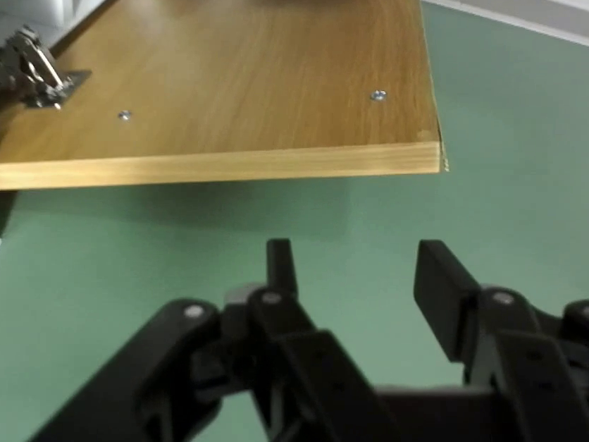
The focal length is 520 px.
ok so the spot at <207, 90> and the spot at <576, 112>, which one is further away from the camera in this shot the spot at <576, 112>
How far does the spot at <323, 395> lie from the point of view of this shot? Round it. 9 cm
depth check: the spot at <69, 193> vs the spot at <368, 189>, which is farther the spot at <368, 189>
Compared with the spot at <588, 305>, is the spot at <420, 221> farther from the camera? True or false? true
